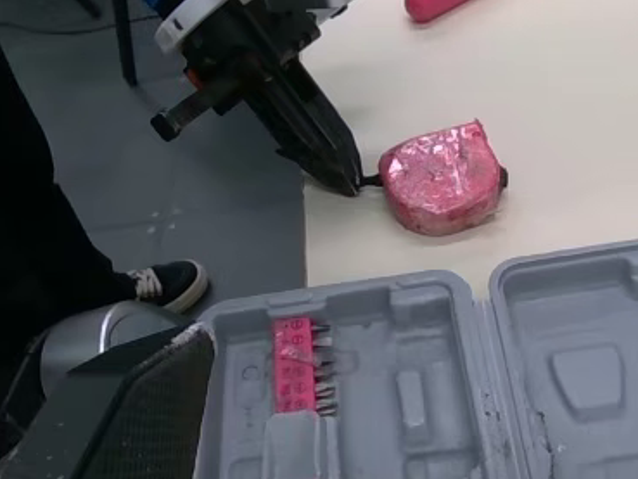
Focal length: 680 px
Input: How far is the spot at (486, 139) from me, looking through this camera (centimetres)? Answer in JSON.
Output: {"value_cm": 33.6}
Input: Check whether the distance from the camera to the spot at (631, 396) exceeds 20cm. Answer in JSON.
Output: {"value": true}
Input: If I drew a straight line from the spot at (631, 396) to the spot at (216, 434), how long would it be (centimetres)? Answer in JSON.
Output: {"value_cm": 16.4}
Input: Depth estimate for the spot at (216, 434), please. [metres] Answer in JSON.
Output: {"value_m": 0.270}
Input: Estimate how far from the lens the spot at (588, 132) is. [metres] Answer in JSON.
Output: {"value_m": 0.349}
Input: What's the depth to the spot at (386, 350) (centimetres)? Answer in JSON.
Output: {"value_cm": 28.2}
